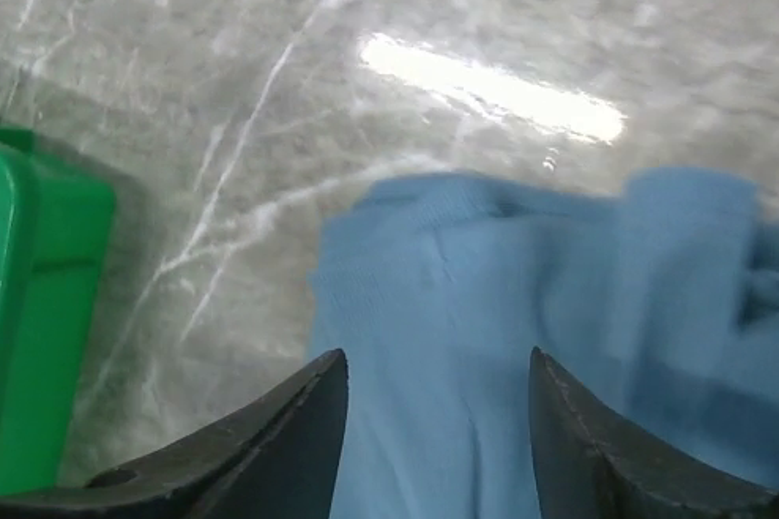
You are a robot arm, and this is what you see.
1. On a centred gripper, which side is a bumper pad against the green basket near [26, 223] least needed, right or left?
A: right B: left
A
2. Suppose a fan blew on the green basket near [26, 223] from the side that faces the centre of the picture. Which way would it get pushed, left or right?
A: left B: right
A
